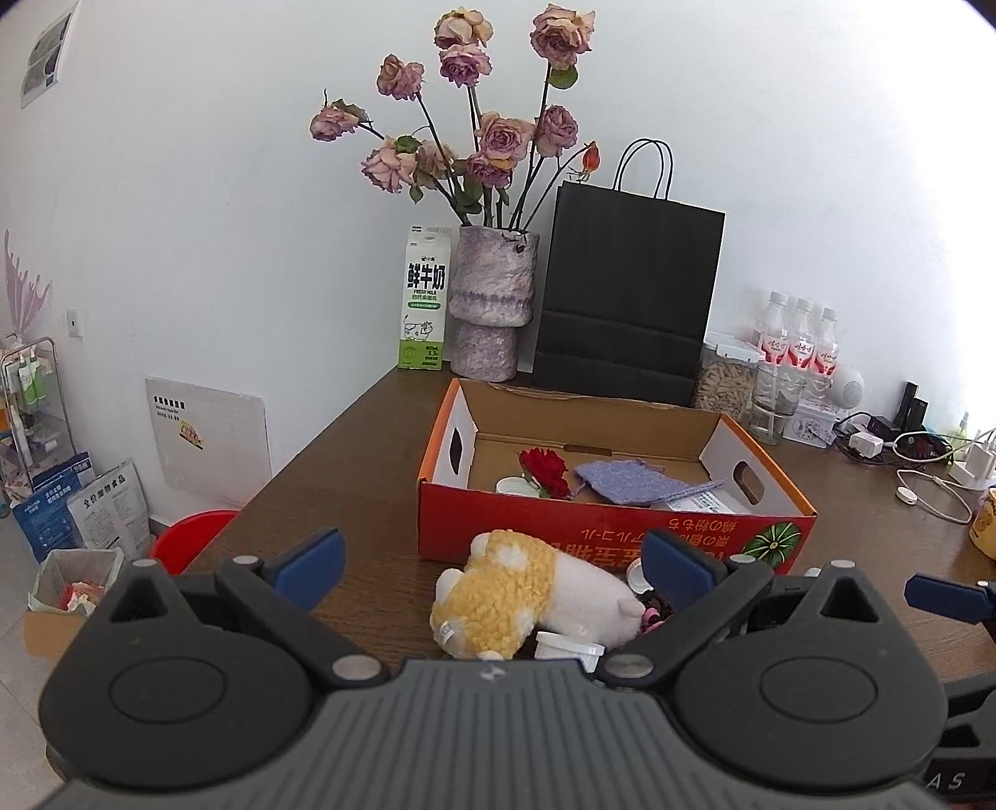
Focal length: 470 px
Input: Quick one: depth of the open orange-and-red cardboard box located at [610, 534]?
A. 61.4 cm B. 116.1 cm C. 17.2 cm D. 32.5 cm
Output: D
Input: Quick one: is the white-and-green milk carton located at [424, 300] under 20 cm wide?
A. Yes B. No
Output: A
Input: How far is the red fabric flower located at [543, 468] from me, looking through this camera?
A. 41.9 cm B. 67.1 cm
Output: A
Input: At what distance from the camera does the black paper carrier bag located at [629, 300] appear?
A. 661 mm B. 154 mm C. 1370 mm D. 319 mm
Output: A
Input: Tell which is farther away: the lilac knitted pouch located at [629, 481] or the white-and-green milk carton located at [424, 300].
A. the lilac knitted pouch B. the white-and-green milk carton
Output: B
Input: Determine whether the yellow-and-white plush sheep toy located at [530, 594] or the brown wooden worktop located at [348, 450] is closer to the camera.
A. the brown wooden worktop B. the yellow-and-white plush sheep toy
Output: B
